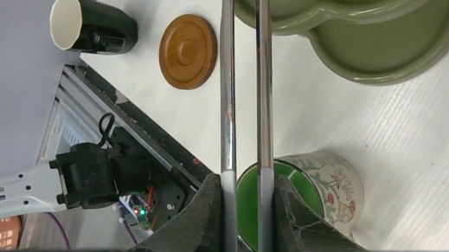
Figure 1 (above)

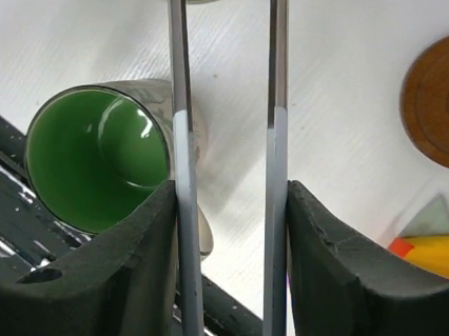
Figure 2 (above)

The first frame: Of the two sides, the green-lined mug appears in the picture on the right.
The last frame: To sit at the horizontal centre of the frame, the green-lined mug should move right.
